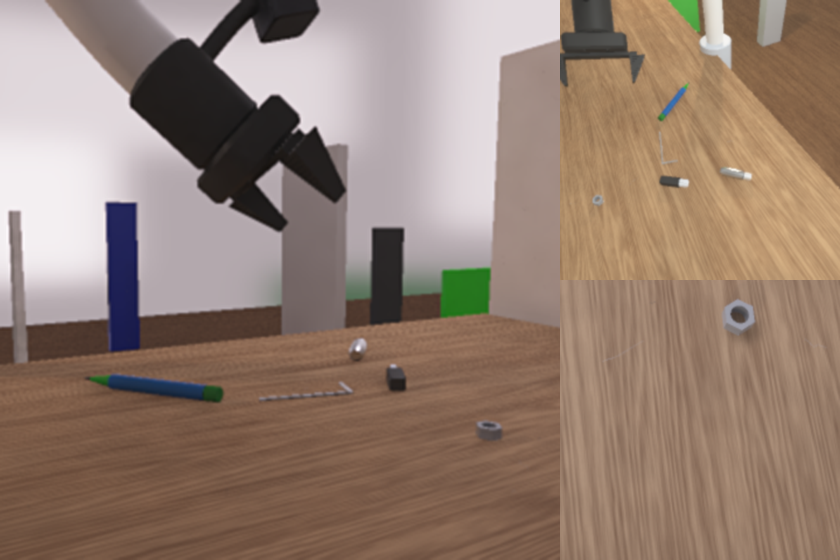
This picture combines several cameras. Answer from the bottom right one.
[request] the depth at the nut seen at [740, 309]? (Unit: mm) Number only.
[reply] 313
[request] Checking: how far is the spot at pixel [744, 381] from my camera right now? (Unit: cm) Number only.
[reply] 30.8
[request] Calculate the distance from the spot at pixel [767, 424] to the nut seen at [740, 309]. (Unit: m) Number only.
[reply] 0.066
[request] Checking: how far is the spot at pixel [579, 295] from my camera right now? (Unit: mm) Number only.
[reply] 303
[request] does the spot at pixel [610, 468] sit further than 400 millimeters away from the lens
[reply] No.
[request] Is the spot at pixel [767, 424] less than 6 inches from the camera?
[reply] No.
